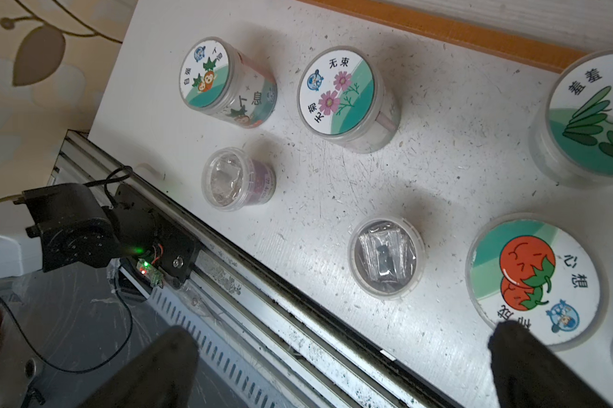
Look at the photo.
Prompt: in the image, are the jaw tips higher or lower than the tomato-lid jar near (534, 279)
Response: Lower.

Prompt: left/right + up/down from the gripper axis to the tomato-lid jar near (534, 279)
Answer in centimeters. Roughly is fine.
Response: Right 13 centimeters, down 7 centimeters.

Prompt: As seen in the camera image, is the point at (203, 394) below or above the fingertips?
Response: Below.

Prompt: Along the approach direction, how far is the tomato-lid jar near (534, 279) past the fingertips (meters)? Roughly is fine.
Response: 0.10 meters.

